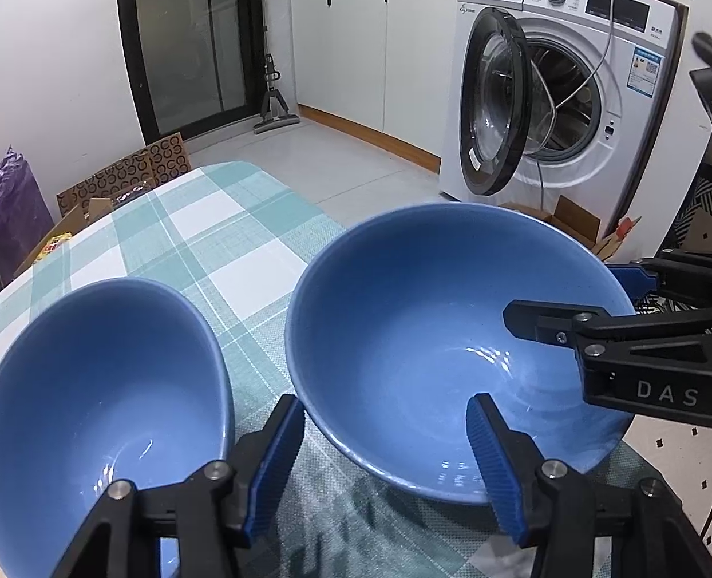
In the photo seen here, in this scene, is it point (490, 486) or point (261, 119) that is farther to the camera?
point (261, 119)

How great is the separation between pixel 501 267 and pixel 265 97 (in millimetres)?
1953

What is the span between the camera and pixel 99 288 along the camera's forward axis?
157mm

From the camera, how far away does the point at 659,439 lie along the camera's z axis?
1.777 feet

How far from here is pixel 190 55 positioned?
136.9 centimetres

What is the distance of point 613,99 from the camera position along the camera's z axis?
575mm

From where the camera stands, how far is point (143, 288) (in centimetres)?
15.6

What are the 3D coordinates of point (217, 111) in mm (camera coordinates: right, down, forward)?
(-788, -992, 1683)

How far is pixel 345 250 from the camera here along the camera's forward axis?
0.191 meters

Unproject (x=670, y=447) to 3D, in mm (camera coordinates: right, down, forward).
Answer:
(747, 371, 519)

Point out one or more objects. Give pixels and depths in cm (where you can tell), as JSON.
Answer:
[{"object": "wide blue bowl", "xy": [445, 348], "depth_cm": 20.8}, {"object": "checked table", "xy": [207, 237], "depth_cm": 34.7}, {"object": "deeper blue bowl", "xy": [97, 404], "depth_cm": 16.9}, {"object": "washing machine", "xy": [556, 100]}]

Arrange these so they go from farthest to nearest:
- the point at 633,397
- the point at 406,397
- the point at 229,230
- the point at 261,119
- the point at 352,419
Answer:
1. the point at 261,119
2. the point at 229,230
3. the point at 406,397
4. the point at 352,419
5. the point at 633,397

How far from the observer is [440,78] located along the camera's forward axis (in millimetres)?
1056

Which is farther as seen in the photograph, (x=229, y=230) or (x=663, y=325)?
(x=229, y=230)

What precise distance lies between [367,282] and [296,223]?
0.589ft

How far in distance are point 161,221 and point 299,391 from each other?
358 millimetres

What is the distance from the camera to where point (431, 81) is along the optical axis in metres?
1.099

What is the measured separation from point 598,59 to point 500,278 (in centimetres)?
78.9
